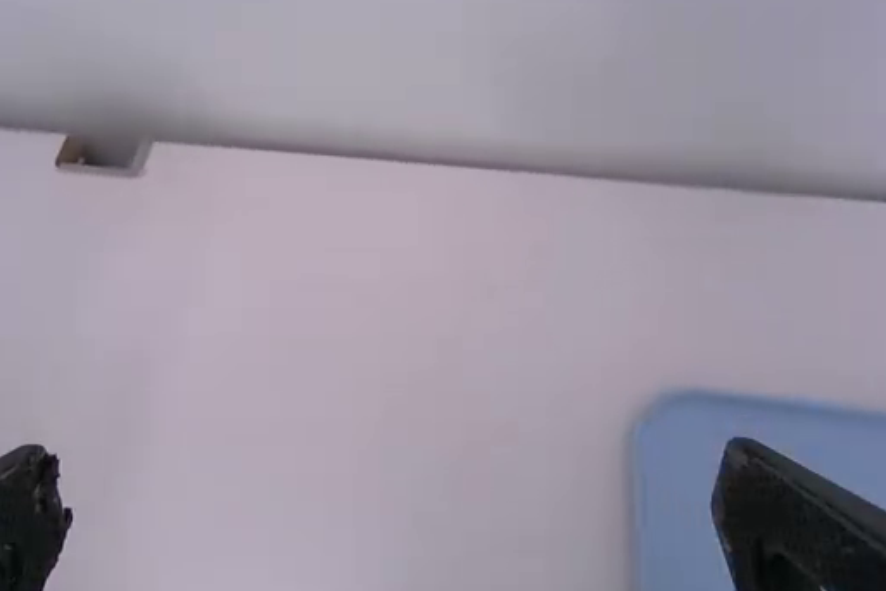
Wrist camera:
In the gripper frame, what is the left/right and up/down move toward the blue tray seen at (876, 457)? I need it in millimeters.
You'd move 261 mm right and 190 mm down.

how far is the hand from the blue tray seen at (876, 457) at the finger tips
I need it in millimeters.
379 mm, roughly.

